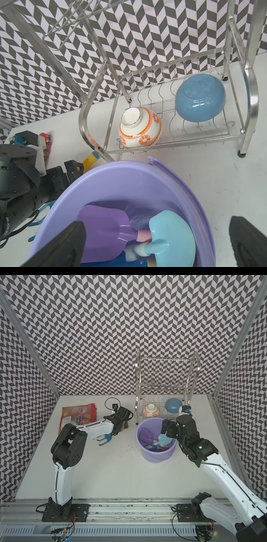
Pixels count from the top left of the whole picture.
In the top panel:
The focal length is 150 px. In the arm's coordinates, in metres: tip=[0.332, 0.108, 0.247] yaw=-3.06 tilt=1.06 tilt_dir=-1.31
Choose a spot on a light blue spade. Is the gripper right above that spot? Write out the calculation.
Light blue spade: pixel (172, 233)
Spot straight below the gripper: (178, 234)
Offset right in the image ≈ -0.009 m
Offset up in the image ≈ 0.001 m
Image right, in the arm's axes = (cos(yaw), sin(yaw)) = (cos(-3.06), sin(-3.06)) = (-0.997, -0.082)
Image up, in the arm's axes = (-sin(yaw), cos(yaw)) = (0.082, -0.997)
Move = offset right · image right + offset up · image up = -0.009 · (-0.997, -0.082) + 0.001 · (0.082, -0.997) = (0.009, 0.000) m
Target = tip + move = (0.332, 0.108) + (0.009, 0.000) = (0.341, 0.108) m
Distance to move = √(0.009² + 0.000²) = 0.009 m
Lined up (within 0.02 m)? 0.009 < 0.02, so yes
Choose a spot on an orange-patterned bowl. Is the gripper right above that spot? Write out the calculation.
Orange-patterned bowl: pixel (139, 129)
Spot straight below the gripper: (178, 234)
Offset right in the image ≈ -0.063 m
Offset up in the image ≈ 0.182 m
Image right, in the arm's axes = (cos(yaw), sin(yaw)) = (cos(-3.06), sin(-3.06)) = (-0.997, -0.082)
Image up, in the arm's axes = (-sin(yaw), cos(yaw)) = (0.082, -0.997)
Move = offset right · image right + offset up · image up = -0.063 · (-0.997, -0.082) + 0.182 · (0.082, -0.997) = (0.078, -0.176) m
Target = tip + move = (0.332, 0.108) + (0.078, -0.176) = (0.410, -0.068) m
Distance to move = √(0.078² + (-0.176)²) = 0.193 m
Lined up (within 0.02 m)? 0.193 ≥ 0.02, so no
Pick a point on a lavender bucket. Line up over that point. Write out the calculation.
Lavender bucket: pixel (130, 180)
Spot straight below the gripper: (178, 234)
Offset right in the image ≈ -0.060 m
Offset up in the image ≈ 0.064 m
Image right, in the arm's axes = (cos(yaw), sin(yaw)) = (cos(-3.06), sin(-3.06)) = (-0.997, -0.082)
Image up, in the arm's axes = (-sin(yaw), cos(yaw)) = (0.082, -0.997)
Move = offset right · image right + offset up · image up = -0.060 · (-0.997, -0.082) + 0.064 · (0.082, -0.997) = (0.065, -0.059) m
Target = tip + move = (0.332, 0.108) + (0.065, -0.059) = (0.397, 0.049) m
Distance to move = √(0.065² + (-0.059)²) = 0.088 m
Lined up to begin with (within 0.02 m)? 0.088 ≥ 0.02, so no
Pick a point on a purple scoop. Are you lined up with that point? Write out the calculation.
Purple scoop: pixel (105, 226)
Spot straight below the gripper: (178, 234)
Offset right in the image ≈ -0.115 m
Offset up in the image ≈ 0.010 m
Image right, in the arm's axes = (cos(yaw), sin(yaw)) = (cos(-3.06), sin(-3.06)) = (-0.997, -0.082)
Image up, in the arm's axes = (-sin(yaw), cos(yaw)) = (0.082, -0.997)
Move = offset right · image right + offset up · image up = -0.115 · (-0.997, -0.082) + 0.010 · (0.082, -0.997) = (0.115, -0.001) m
Target = tip + move = (0.332, 0.108) + (0.115, -0.001) = (0.447, 0.107) m
Distance to move = √(0.115² + (-0.001)²) = 0.115 m
Lined up (within 0.02 m)? 0.115 ≥ 0.02, so no
